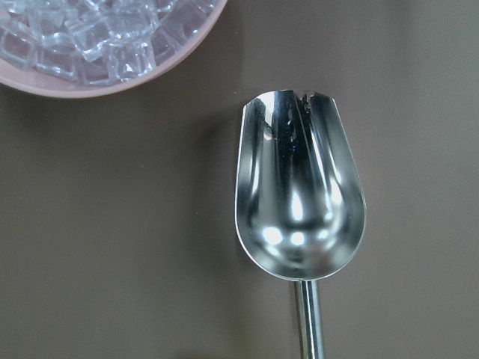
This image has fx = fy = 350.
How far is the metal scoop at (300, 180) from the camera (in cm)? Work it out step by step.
True size ~ 18.5 cm
Endpoints: (300, 90), (300, 328)
Size in the image = 328 - 90 = 238 px
Depth = focal length * true size / size in the image = 350 * 18.5 / 238 = 27.2 cm
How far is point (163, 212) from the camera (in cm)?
30.1
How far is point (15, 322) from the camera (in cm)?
31.7
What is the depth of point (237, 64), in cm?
28.2
